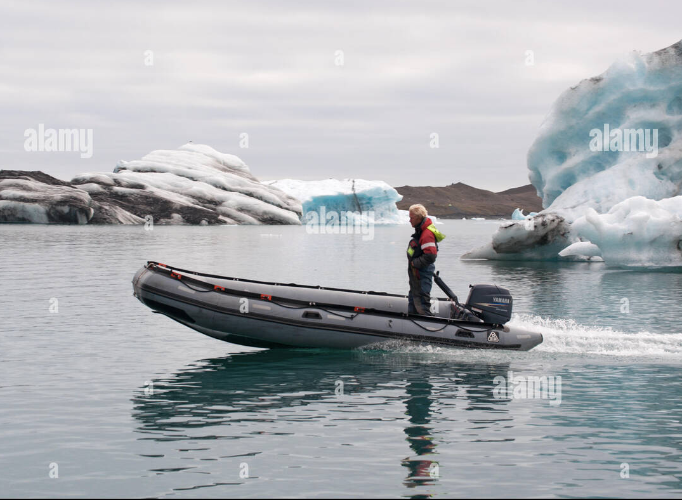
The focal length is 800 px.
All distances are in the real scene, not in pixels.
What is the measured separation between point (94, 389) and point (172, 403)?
1.53 metres

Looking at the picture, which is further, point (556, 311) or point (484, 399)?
point (556, 311)

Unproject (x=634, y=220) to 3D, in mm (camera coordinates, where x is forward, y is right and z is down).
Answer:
(30816, 11263, -1130)

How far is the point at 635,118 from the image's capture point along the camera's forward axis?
36.8m

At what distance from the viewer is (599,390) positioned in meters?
11.8

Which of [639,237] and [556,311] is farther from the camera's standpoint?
[639,237]

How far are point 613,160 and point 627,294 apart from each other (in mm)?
14220

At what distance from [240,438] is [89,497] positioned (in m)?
2.23

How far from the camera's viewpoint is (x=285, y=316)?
1395 centimetres

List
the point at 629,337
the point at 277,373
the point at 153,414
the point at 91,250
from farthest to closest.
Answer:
the point at 91,250
the point at 629,337
the point at 277,373
the point at 153,414

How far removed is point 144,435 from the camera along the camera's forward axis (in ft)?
30.3

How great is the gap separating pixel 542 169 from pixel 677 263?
10768 millimetres

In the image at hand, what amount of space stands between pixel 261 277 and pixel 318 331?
1888 cm

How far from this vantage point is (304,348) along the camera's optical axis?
1427 cm

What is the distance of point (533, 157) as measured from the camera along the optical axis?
135 feet

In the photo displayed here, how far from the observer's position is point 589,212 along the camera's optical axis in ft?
104

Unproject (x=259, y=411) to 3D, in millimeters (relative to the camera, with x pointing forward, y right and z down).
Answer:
(10529, -1066, 2119)

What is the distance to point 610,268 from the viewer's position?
36855 millimetres

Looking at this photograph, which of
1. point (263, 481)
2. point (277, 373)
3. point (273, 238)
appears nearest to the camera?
point (263, 481)

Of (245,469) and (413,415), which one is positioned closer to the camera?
(245,469)

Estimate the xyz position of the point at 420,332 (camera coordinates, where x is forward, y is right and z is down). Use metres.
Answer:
(13.93, 1.39, 1.43)

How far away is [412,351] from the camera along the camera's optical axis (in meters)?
14.0

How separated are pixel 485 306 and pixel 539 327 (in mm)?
2298
